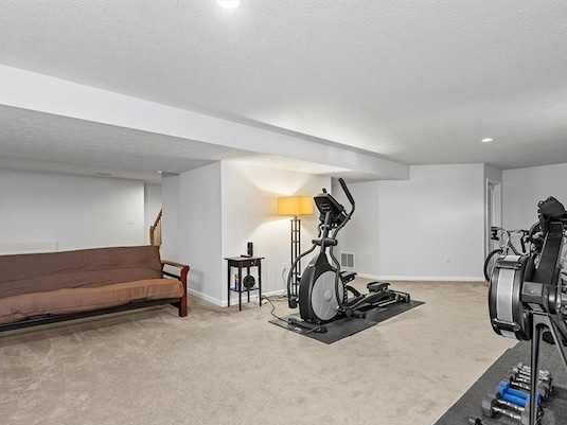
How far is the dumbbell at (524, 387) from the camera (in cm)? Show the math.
Endpoints: (509, 384), (553, 386)
Real span ≈ 28.2 cm
Apparent span = √((553 − 509)² + (386 − 384)²) = 44 px
Focal length ≈ 340 px
Distance from the camera = focal length × real span / apparent span = 340 × 28.2 / 44 = 217.9 cm
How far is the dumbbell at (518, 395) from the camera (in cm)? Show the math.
Endpoints: (496, 385), (540, 402)
Real span ≈ 28.7 cm
Apparent span = √((540 − 496)² + (402 − 385)²) = 47 px
Distance from the camera = focal length × real span / apparent span = 340 × 28.7 / 47 = 207.6 cm
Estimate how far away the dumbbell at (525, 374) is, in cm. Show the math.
Endpoints: (511, 370), (552, 379)
Real span ≈ 29.2 cm
Apparent span = √((552 − 511)² + (379 − 370)²) = 42 px
Distance from the camera = focal length × real span / apparent span = 340 × 29.2 / 42 = 236.4 cm
